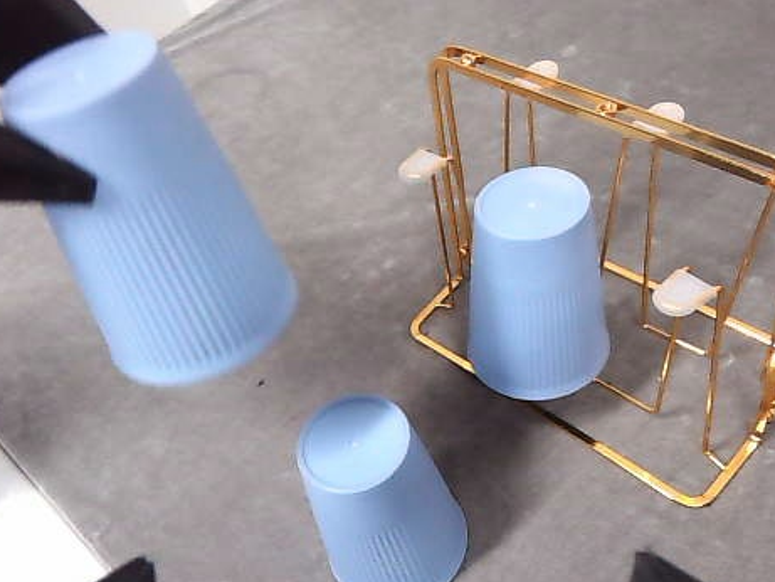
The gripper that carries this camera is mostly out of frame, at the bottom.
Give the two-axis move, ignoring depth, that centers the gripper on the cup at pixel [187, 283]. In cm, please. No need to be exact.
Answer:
Left: 6 cm / up: 2 cm
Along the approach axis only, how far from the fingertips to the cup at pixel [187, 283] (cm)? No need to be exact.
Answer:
12 cm
